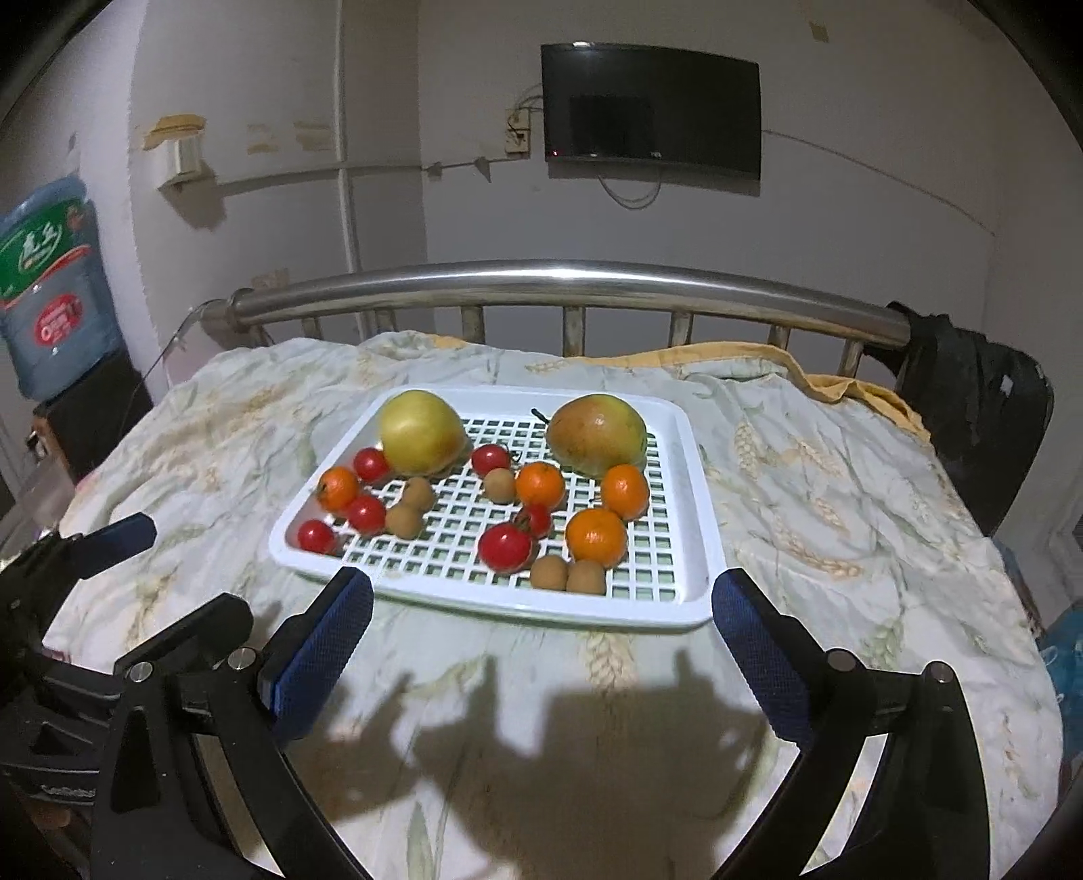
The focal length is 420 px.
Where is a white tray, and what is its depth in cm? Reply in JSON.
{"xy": [660, 587], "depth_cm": 25.7}
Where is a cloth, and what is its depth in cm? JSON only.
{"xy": [468, 746], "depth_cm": 18.0}
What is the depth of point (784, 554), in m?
0.275
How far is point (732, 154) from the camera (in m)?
1.015
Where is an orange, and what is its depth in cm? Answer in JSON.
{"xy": [595, 533], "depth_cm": 25.9}
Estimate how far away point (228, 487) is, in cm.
34.2
